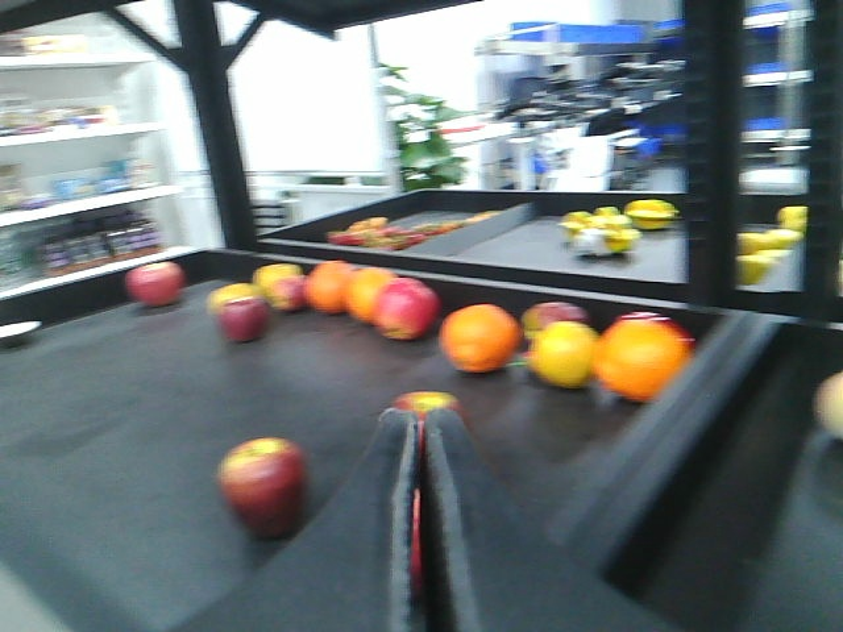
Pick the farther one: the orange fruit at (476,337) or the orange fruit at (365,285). The orange fruit at (365,285).
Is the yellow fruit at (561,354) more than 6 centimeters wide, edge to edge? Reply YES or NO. YES.
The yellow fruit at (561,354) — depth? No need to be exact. Around 78 centimeters.
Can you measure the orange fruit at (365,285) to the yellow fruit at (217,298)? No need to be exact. Around 27 centimeters.
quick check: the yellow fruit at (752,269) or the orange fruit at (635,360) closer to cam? The orange fruit.
